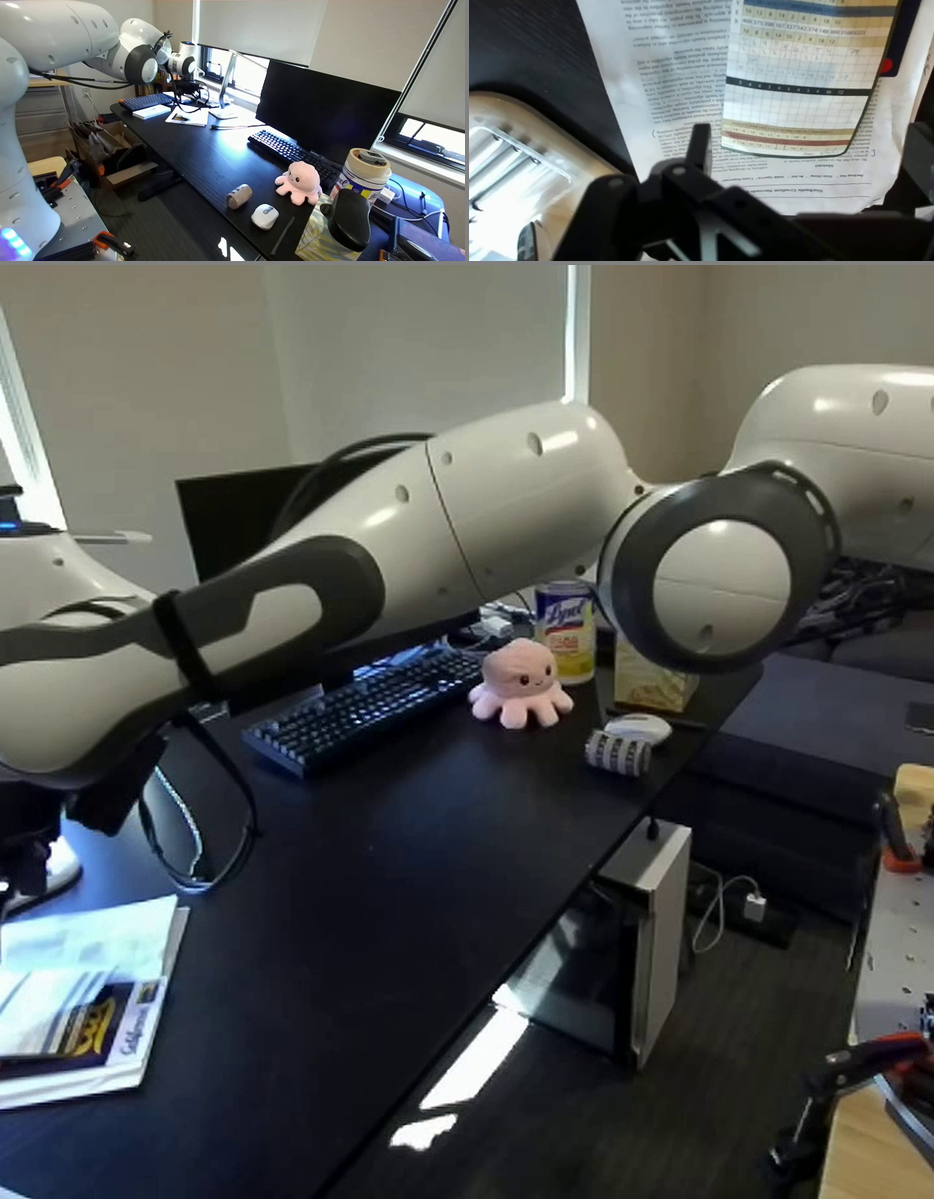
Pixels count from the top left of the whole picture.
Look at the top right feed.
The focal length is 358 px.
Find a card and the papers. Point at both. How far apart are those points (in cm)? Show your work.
Card: at (804, 66), depth ≈ 23.1 cm
Papers: at (672, 72), depth ≈ 24.1 cm
Gap in the image plane ≈ 8.7 cm
Depth gap = 24.1 − 23.1 = 1.0 cm
Straight-line distance = √(gap in the image plane² + depth gap²) = √(8.7² + 1.0²) = 8.8 cm
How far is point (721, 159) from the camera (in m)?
0.294
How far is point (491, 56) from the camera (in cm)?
23.3
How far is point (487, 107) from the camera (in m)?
0.244
